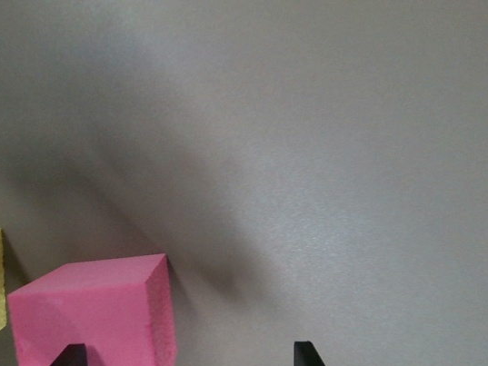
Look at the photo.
pointing at the pink block at x=110, y=306: required horizontal and vertical move
Report lengths in centimeters. Just the number. Use signs: + is left and down.
3.3, -2.6
